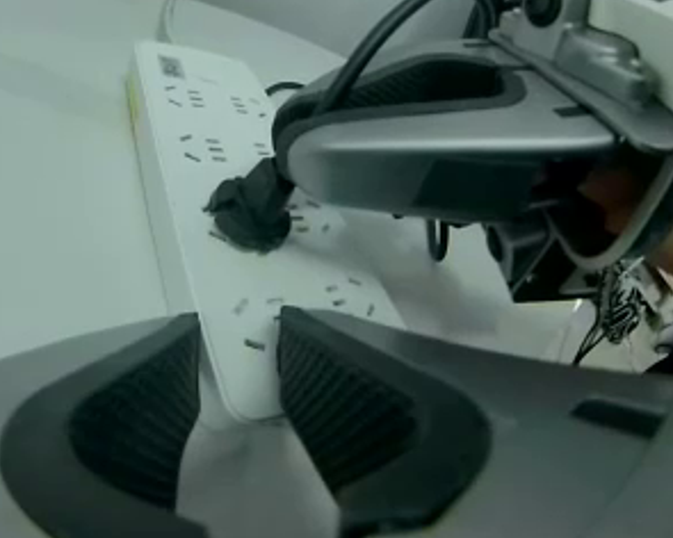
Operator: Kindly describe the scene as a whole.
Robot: A white power strip with several slotted sockets lies on a pale surface, and a black plug is positioned at one of its sockets. A grey and black gripper reaches in from the right to hold the plug, while the two dark, ridged jaws of another gripper extend across the foreground. Dark cables are visible near the top and at the right side of the view.
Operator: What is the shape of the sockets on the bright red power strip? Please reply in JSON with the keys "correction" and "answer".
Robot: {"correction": "The power strip is white, not bright red.", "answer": "The sockets consist of narrow, slot-shaped openings."}
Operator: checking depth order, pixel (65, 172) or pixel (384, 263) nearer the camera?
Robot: pixel (65, 172)
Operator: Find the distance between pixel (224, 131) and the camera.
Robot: 6.4 in
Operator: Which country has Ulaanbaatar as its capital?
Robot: Ulaanbaatar is the capital of Mongolia.
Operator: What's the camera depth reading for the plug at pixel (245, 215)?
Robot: 5.4 in
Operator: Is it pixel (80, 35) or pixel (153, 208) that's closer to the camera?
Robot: pixel (153, 208)
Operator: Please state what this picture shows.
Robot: The picture shows a gripper holding a black plug at a white power strip, with the jaws of another gripper in the foreground.
